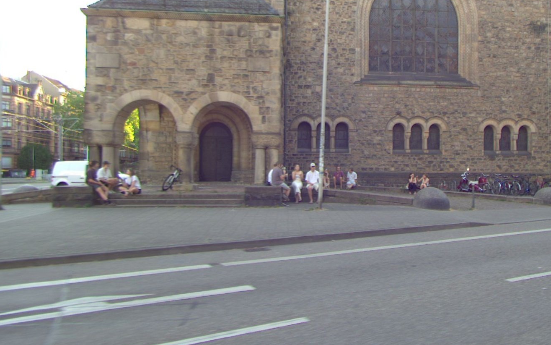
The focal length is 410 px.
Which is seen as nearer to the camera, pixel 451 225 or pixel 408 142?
pixel 451 225

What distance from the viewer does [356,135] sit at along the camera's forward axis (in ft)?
73.5

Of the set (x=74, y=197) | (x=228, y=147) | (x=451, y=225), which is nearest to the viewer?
(x=451, y=225)

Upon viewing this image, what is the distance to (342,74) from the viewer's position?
2245 centimetres

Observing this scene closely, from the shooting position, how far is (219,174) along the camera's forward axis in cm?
2197

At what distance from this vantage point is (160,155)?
21.1m

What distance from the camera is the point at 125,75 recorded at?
15.7m

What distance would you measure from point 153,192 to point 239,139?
7.25m

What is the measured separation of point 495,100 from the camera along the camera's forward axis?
72.9 feet

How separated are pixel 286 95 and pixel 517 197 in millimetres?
12556

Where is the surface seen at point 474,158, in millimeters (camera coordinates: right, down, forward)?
(11255, -758, 22241)

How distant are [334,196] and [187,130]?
19.4 ft

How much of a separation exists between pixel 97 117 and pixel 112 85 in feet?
4.00

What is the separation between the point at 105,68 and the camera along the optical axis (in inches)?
615

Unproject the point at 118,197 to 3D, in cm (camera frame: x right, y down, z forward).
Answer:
(-509, 77, 1431)

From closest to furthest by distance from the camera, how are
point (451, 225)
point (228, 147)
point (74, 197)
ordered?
point (451, 225) → point (74, 197) → point (228, 147)

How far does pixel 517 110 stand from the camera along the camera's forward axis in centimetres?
2211

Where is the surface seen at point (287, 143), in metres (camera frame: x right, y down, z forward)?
(0.68, -1.50, 22.56)

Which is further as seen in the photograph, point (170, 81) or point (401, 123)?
point (401, 123)

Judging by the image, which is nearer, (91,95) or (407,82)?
(91,95)

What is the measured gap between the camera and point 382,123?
22398mm

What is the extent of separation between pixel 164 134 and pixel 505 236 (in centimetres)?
1658

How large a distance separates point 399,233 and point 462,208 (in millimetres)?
5175
